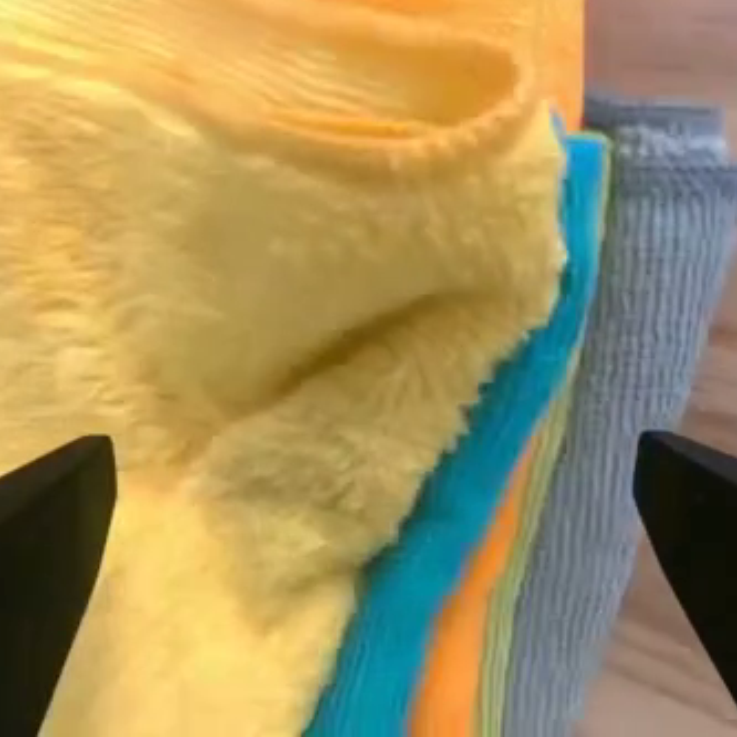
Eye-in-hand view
Q: What advance is still needed to bring the fingertips level with the cloth seen at (417, 569)? Measure in m.
A: 0.020 m
Q: Left/right offset of the cloth seen at (417, 569) with respect to the end effector? Measure in m.
A: right 0.010 m
Q: From the wrist camera's point of view, how high or low is the cloth seen at (417, 569) relative to the gripper's aim? Measure in m.
A: down 0.036 m
